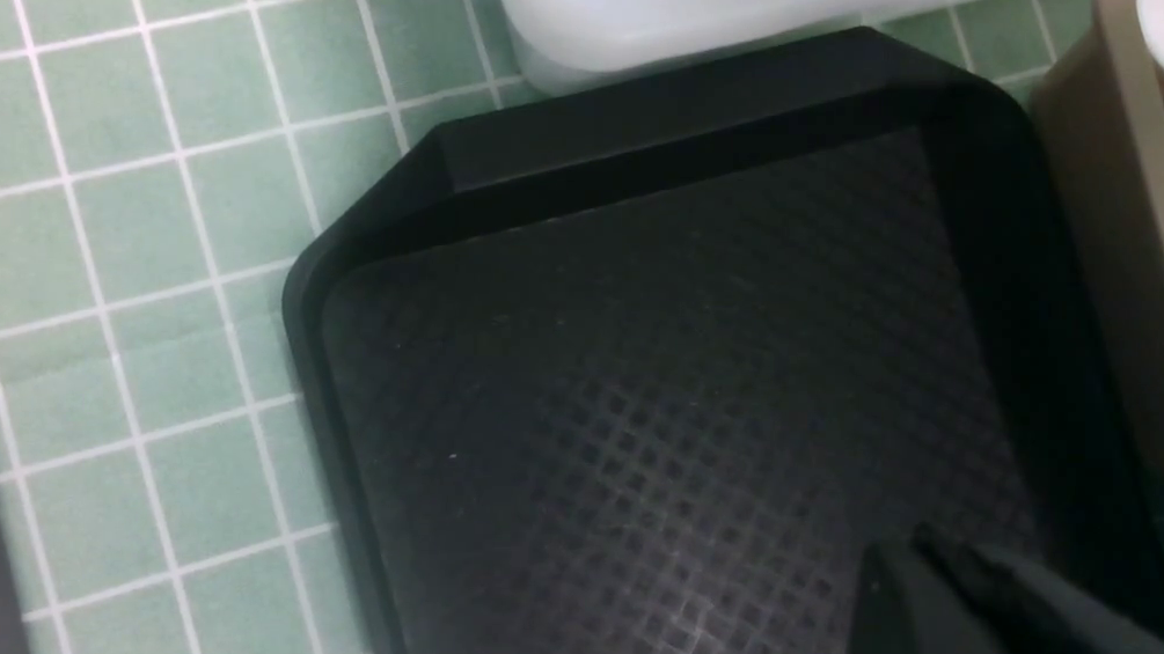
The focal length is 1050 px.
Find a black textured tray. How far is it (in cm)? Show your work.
Position in the image: (696, 347)
Edge pixels: (340, 516), (1089, 312)
Apparent size = √((1089 − 340)² + (516 − 312)²) = 776 px
True size ≈ 30.1 cm
Distance from the camera = focal length × true size ÷ apparent size = 1050 × 30.1 ÷ 776 = 40.7 cm
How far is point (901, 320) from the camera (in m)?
0.421
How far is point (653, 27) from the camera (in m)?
0.265
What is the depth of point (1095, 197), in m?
0.393
